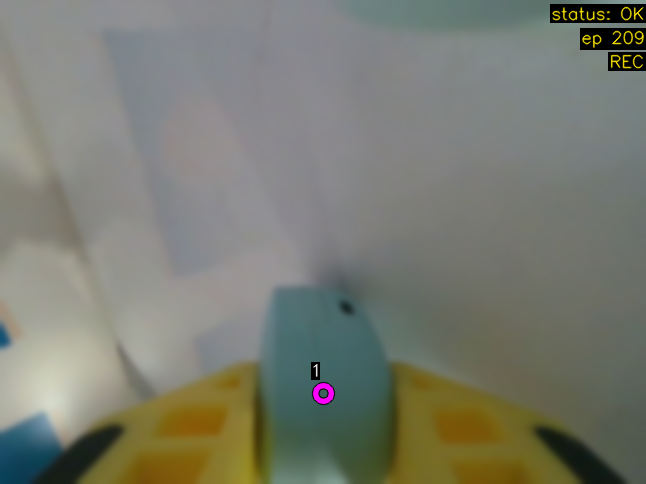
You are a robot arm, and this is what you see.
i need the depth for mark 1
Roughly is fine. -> Roughly 7 cm
